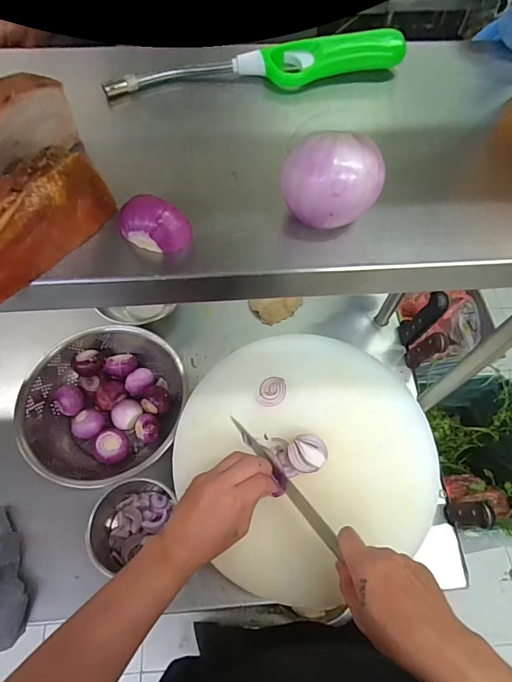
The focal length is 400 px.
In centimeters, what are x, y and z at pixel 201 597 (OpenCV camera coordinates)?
(-7.7, 36.4, 57.2)

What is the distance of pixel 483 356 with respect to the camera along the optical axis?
1.523ft

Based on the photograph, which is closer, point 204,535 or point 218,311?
point 204,535

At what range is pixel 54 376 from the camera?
66.9 cm

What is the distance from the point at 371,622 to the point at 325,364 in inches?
12.69

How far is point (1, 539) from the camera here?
57.4 cm

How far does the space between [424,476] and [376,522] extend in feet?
0.31

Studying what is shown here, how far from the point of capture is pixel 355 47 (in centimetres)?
32.6

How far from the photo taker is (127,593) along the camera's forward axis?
1.314 feet

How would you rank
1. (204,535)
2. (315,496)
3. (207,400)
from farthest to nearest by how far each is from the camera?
(207,400), (315,496), (204,535)

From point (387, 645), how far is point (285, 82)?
50.1cm

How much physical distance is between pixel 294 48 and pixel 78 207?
22.5 cm

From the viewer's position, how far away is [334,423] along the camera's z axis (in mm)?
569

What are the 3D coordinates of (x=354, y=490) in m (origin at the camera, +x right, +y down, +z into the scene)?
(0.130, 0.198, 0.534)

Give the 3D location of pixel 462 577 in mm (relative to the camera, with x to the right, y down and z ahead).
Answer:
(299, 343, 585)

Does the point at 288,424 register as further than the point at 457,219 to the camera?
Yes

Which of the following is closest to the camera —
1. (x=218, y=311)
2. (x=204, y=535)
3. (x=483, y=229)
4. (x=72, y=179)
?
(x=72, y=179)

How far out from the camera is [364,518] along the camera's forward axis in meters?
0.52

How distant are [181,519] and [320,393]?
0.26 meters

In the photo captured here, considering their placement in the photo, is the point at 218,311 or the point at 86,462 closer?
the point at 86,462

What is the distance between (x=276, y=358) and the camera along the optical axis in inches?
24.58

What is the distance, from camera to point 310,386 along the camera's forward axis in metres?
0.60

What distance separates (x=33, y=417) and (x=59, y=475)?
0.10 m
